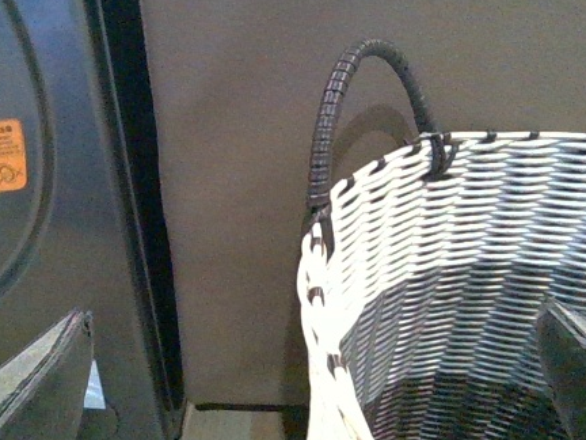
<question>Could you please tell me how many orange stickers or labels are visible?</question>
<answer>There is one orange label visible.</answer>
<question>Please report the distance between the lens and the woven basket near (474, 216).</question>
<answer>approximately 42.6 cm</answer>
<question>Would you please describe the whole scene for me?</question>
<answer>A black and white woven basket with a dark curved handle stands on the right, in front of a plain dark greyish-brown surface. On the left is a dark panel with an orange label and a blurry dark curved shape in front of it. Parts of the gripper show at the lower left and right edges.</answer>
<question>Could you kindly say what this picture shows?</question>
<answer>The picture shows a black and white woven basket with a dark wrapped handle, seen up close between the jaws of a gripper.</answer>
<question>Which of the two, pixel (482, 68) or pixel (208, 291), is further from the camera?</question>
<answer>pixel (208, 291)</answer>
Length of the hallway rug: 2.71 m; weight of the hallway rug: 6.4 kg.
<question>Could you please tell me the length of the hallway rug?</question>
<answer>The hallway rug is 2.71 m long.</answer>
